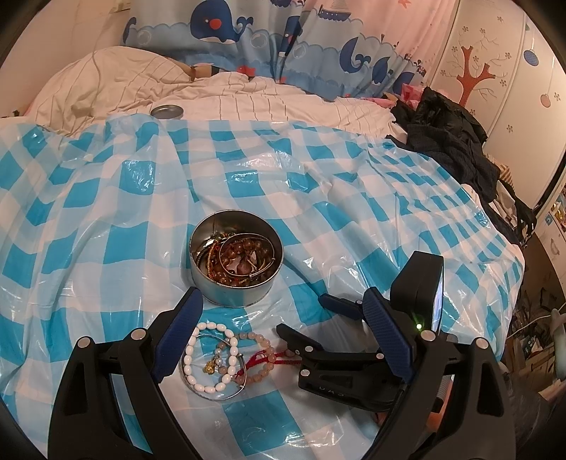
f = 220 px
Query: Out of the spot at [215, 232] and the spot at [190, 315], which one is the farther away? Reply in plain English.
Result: For the spot at [215, 232] versus the spot at [190, 315], the deeper object is the spot at [215, 232].
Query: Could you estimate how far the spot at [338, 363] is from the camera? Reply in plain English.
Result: The camera sees the spot at [338, 363] at a depth of 14 cm.
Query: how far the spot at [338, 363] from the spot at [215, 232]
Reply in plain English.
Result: The vector from the spot at [338, 363] to the spot at [215, 232] has a length of 19 cm.
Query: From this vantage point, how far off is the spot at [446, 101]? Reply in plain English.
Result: The spot at [446, 101] sits 67 cm from the camera.
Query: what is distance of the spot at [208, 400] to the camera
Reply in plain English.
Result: In camera coordinates, the spot at [208, 400] has a depth of 15 cm.
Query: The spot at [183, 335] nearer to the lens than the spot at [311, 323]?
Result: Yes
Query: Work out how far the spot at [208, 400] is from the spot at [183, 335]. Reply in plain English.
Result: Between the spot at [208, 400] and the spot at [183, 335], the distance is 13 cm.
